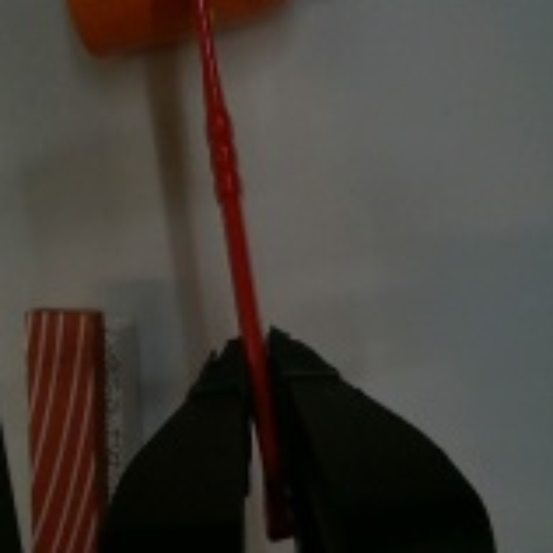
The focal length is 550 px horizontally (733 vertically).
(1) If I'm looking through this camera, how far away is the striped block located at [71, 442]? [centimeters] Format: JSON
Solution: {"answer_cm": 17.8}
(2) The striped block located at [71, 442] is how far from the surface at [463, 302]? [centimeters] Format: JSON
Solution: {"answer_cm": 14.1}
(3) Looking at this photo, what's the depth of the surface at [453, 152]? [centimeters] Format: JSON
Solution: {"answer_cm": 19.8}
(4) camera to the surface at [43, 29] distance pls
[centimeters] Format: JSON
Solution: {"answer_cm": 20.2}
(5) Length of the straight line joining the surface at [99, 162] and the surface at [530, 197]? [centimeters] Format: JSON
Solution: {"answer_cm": 15.5}
